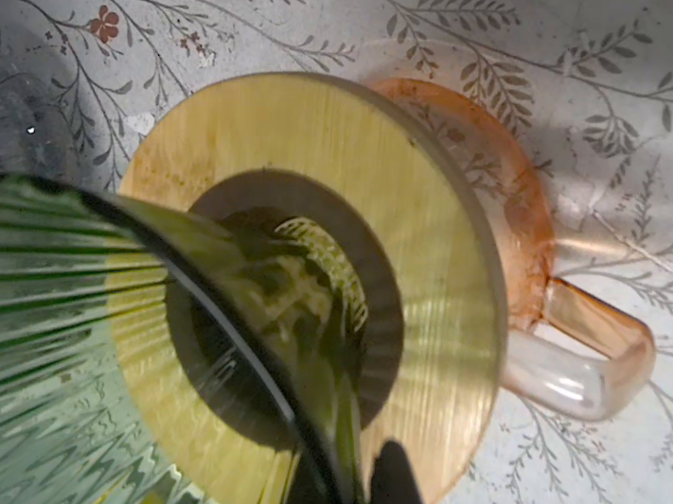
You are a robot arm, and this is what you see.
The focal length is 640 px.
1. does point x=215, y=438 sit further than 4 inches away from the lens
Reply YES or NO.
YES
2. Give me the range from the camera to point x=566, y=101.
around 7.9 inches
3. What's farther from the viewpoint: point x=79, y=413 or point x=624, y=11?
point x=624, y=11
4. What is the distance between the camera and point x=488, y=136?
around 8.2 inches
5. How much distance lies between point x=566, y=101 and point x=132, y=363, point to point?
around 5.8 inches
